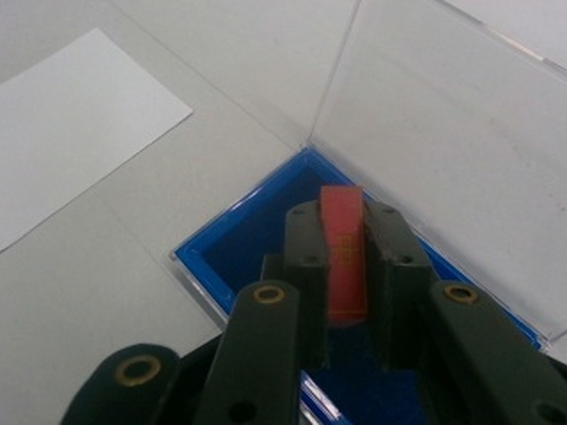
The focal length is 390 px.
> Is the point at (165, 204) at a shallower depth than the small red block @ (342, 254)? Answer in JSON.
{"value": false}
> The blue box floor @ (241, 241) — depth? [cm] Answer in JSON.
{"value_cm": 17.1}
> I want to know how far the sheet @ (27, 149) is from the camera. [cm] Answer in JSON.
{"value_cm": 22.3}
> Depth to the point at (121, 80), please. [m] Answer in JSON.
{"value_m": 0.243}
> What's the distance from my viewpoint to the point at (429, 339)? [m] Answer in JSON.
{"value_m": 0.071}
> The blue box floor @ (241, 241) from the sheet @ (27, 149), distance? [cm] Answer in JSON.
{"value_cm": 14.4}
